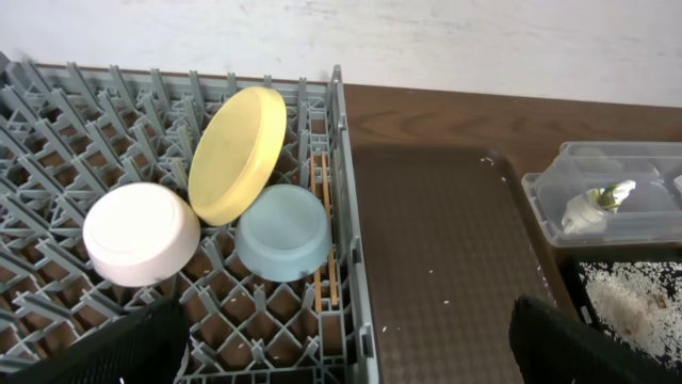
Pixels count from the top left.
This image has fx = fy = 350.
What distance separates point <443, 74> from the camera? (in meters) 0.672 meters
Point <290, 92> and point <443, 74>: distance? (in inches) 11.9 inches
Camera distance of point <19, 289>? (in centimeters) 39.1 centimeters
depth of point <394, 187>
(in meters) 0.555 meters
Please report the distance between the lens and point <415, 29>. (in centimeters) 58.7 centimeters
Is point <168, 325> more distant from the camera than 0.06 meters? yes
